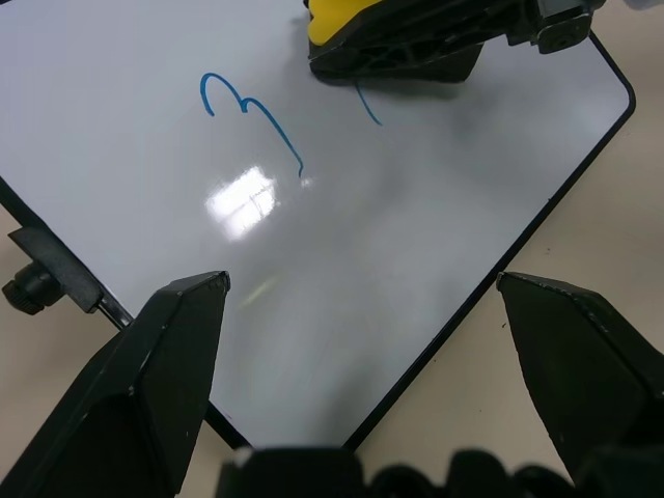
Q: Say whether the short blue stroke seen at <366, 107> is located less than 6 inches from the camera that shot this. Answer yes or no.
A: no
Q: Compute the depth of point <340, 248> in camera coordinates. Roughly is fine.
A: ~7 inches
Q: what is distance of point <434, 304> to the camera
Roughly is fine.
A: ~7 inches
Q: Work out how far point <417, 340> is from the camera's viewpoint. Roughly is fine.
A: ~7 inches
Q: Which of point <423, 259> or point <317, 18> is the shorter distance from the camera?
A: point <317, 18>
Q: Checking: how far is point <323, 171> from my camera right now? Roughly is fine.
A: ~7 inches
Q: At what distance from the camera does point <150, 88> appear? Roughly is fine.
A: ~6 inches
Q: What is the direct line distance between the short blue stroke seen at <366, 107> and point <423, 259>? Roughly is fine.
A: ~3 inches
